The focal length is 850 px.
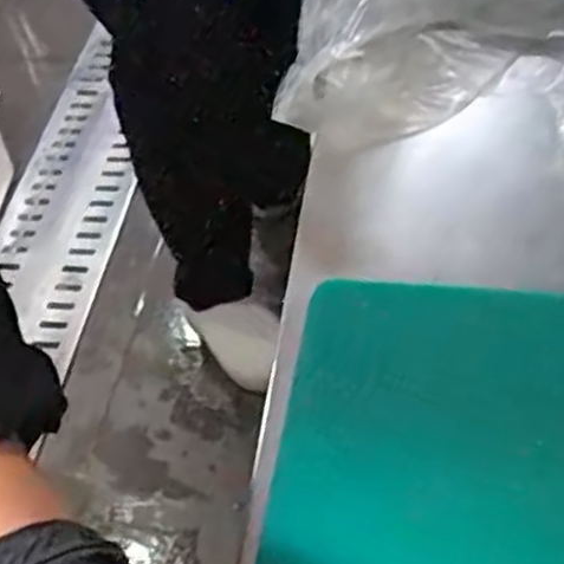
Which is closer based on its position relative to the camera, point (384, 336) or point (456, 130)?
point (384, 336)

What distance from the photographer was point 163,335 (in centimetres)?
150.7

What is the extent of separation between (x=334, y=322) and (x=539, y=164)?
157 millimetres

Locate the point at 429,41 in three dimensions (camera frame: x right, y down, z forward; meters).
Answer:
(0.089, -0.144, 0.498)

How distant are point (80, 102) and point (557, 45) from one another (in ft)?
5.196

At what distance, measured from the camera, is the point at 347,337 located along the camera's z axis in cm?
37.9

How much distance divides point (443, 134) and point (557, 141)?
0.065 metres

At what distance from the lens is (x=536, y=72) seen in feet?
1.641

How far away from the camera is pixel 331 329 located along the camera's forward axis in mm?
381

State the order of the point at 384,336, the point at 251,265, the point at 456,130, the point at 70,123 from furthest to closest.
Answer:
1. the point at 70,123
2. the point at 251,265
3. the point at 456,130
4. the point at 384,336

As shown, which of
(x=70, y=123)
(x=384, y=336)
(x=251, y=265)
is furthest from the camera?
(x=70, y=123)

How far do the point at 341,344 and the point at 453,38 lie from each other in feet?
0.761

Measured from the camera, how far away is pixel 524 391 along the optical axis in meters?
0.355

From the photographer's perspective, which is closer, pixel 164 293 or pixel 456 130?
pixel 456 130

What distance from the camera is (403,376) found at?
36.9 centimetres

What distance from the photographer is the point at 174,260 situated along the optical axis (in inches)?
57.30

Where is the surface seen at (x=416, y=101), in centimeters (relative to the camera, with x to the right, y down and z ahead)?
(8.0, -10.8, 49.7)

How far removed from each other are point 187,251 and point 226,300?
4.11 inches

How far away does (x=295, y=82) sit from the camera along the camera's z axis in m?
0.453

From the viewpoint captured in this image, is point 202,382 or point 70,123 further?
point 70,123

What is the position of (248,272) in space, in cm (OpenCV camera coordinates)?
(-5.3, -1.6, 137.7)

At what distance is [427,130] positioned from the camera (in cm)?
48.9

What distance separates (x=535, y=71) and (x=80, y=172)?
58.65 inches
